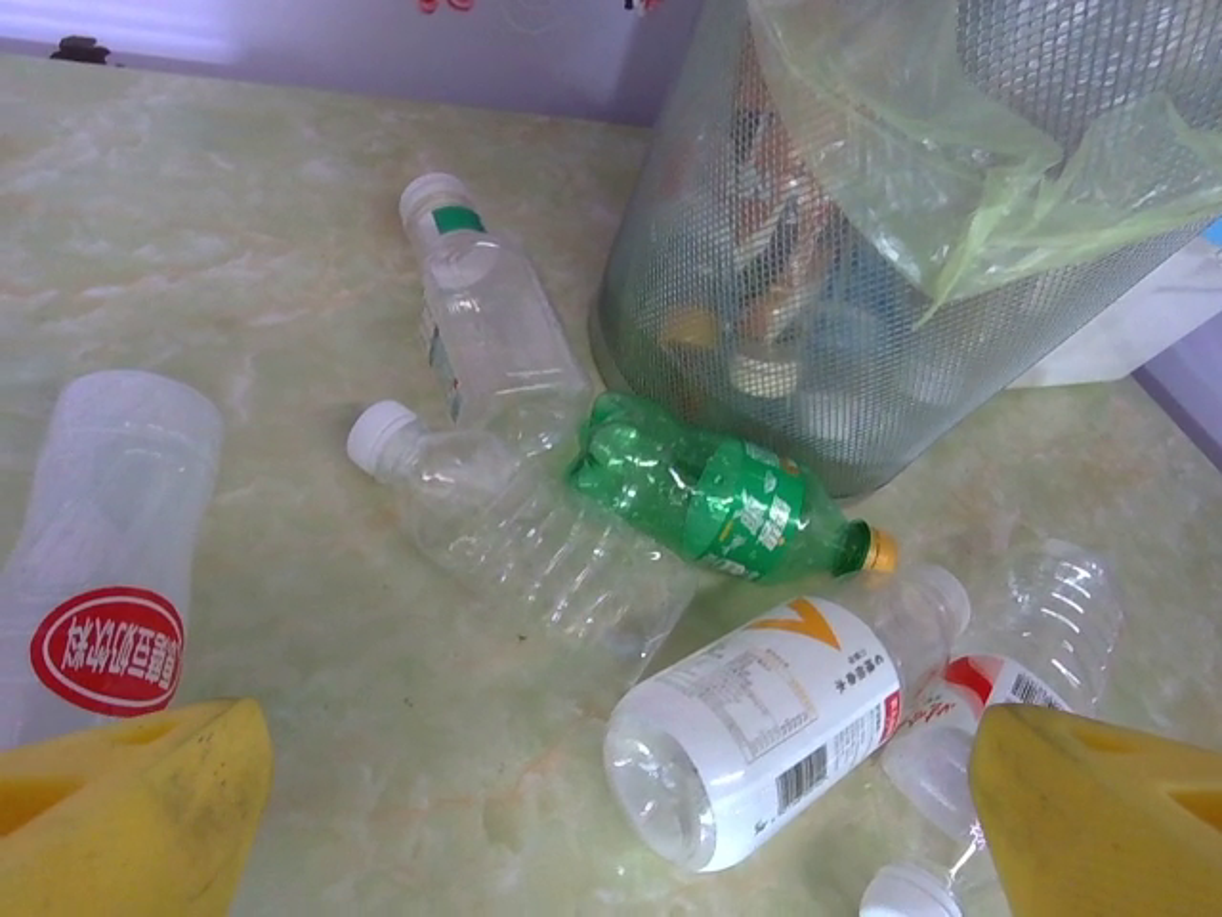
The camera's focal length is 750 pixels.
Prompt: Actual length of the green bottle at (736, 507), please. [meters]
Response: 0.157 meters

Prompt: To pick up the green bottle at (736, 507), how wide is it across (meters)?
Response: 0.058 meters

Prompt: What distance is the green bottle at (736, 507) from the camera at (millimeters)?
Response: 324 millimeters

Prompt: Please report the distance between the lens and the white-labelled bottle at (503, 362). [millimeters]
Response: 332 millimeters

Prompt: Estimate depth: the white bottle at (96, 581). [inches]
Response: 8.7 inches

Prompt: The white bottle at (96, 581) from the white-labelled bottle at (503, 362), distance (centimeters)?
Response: 17.2 centimeters

